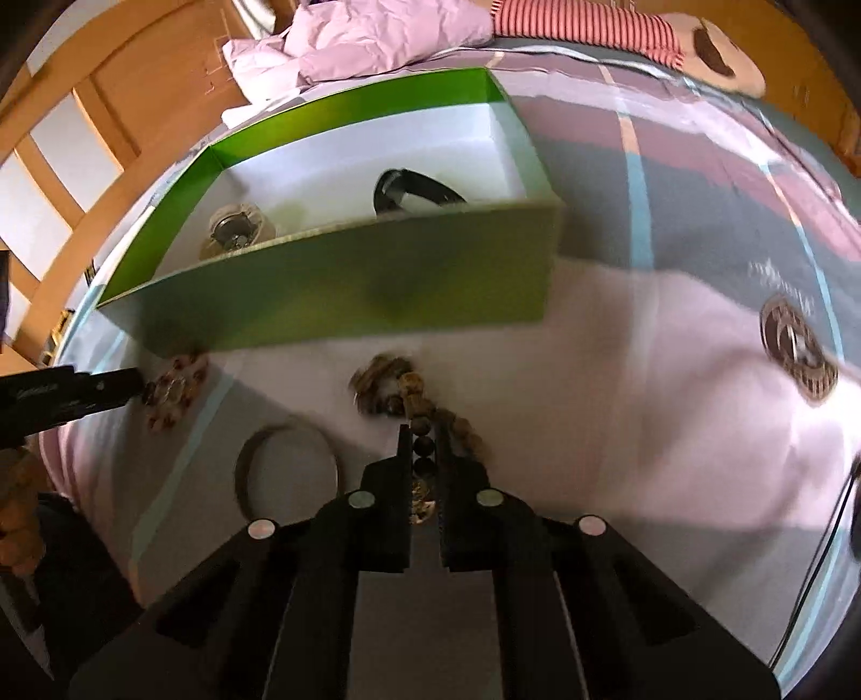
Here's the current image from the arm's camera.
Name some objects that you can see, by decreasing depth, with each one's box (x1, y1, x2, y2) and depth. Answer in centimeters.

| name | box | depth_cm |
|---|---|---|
| wrist watch | [199, 204, 276, 261] | 20.9 |
| black wristband | [373, 169, 465, 215] | 18.2 |
| metal bangle bracelet | [234, 416, 344, 523] | 14.6 |
| green box | [98, 69, 560, 356] | 11.7 |

